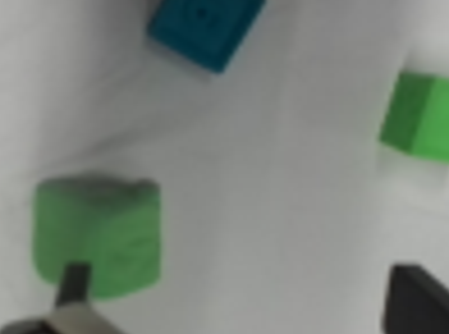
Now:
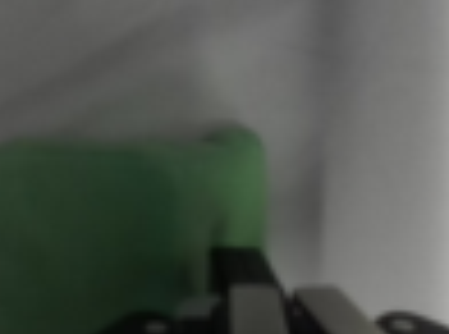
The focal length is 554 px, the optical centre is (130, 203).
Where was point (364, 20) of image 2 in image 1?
[218, 140]
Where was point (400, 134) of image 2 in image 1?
[233, 194]
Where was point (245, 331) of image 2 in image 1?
[97, 278]
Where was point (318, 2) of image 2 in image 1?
[196, 131]
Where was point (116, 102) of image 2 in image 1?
[96, 168]
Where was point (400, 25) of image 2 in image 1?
[238, 143]
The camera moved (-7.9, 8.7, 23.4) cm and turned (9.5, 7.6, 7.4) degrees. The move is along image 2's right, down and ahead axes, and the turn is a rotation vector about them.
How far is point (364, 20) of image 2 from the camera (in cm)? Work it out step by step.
Same point in image 1: (218, 140)
Lens distortion: small
Corrected for the turn = (218, 140) rotated by (-9.5, -7.6, -7.4) degrees = (141, 226)
Disparity in x = 141 − 364 = -223 px
Pixels from centre = 141 − 130 = 11 px
Depth = (focal length × move right − pixels from centre × move ahead) ÷ disparity = (554 × (-7.9) − 11 × 23.4) ÷ (-223) = (-4376.6 − 257.4) ÷ (-223) = -4634 ÷ (-223) = 20.8 cm
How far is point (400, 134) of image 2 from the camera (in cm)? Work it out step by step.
Same point in image 1: (233, 194)
Lens distortion: small
Corrected for the turn = (233, 194) rotated by (-9.5, -7.6, -7.4) degrees = (163, 277)
Disparity in x = 163 − 400 = -237 px
Pixels from centre = 163 − 130 = 33 px
Depth = (focal length × move right − pixels from centre × move ahead) ÷ disparity = (554 × (-7.9) − 33 × 23.4) ÷ (-237) = (-4376.6 − 772.2) ÷ (-237) = -5148.8 ÷ (-237) = 21.7 cm
